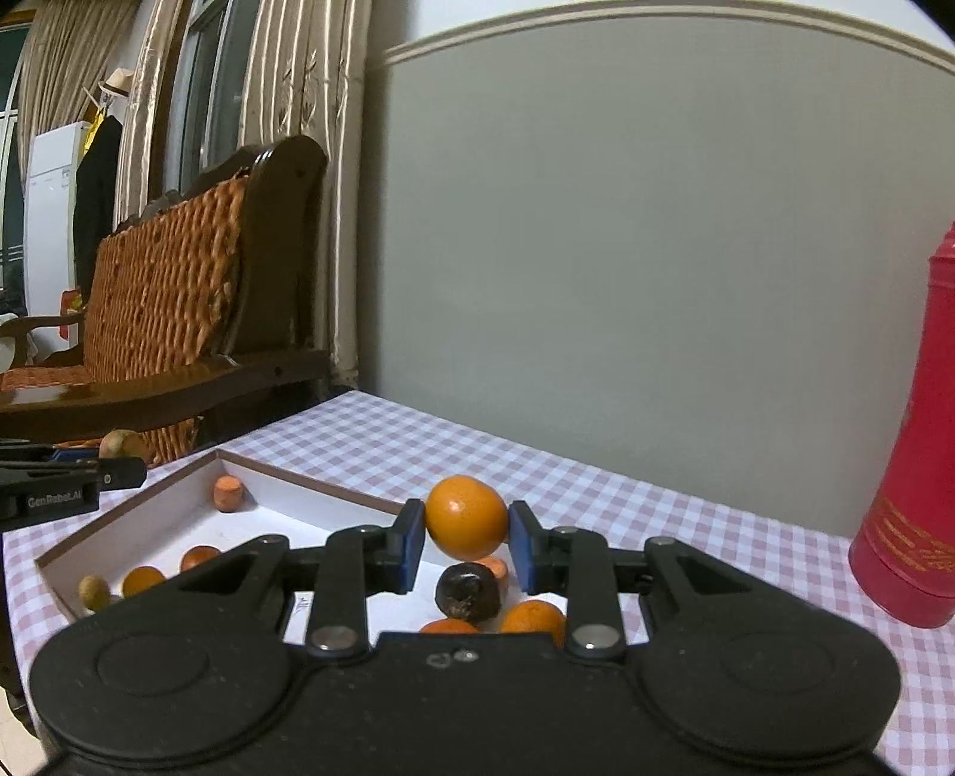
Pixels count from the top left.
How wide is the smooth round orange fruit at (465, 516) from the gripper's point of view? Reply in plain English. The smooth round orange fruit at (465, 516) is roughly 0.028 m across.
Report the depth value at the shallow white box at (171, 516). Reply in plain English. The shallow white box at (171, 516) lies at roughly 0.307 m from the camera.
